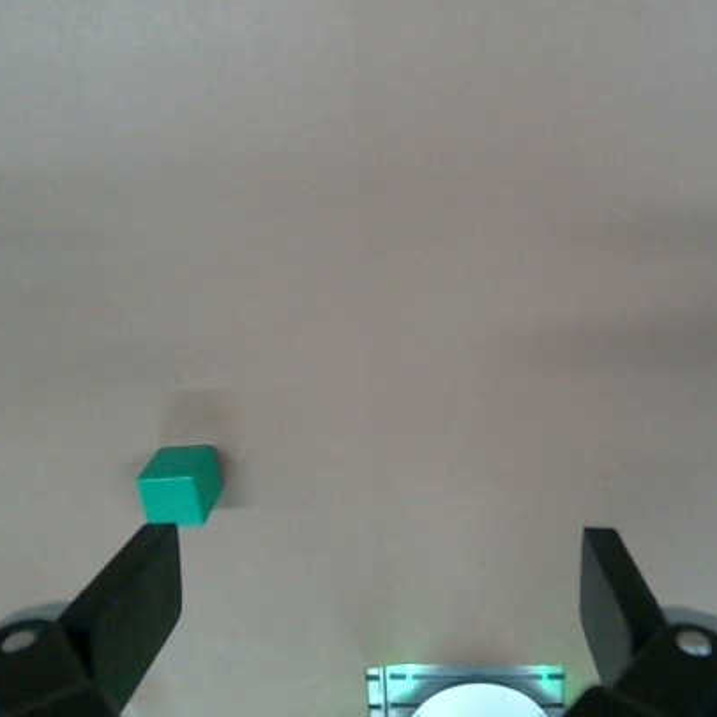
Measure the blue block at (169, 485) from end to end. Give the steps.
Physical size: about 6.9 cm
Edge pixels: (138, 485), (221, 485)
Size in pixels = 221 - 138 = 83 px
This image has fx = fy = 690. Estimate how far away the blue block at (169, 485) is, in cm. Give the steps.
Depth = focal length * physical size / size in pixels = 690 * 6.9 / 83 = 57.4 cm
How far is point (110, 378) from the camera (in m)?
0.585
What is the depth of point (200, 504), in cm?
57.2
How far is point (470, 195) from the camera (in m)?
0.533
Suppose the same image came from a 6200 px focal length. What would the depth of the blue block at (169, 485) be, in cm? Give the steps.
Depth = focal length * physical size / size in pixels = 6200 * 6.9 / 83 = 515.4 cm
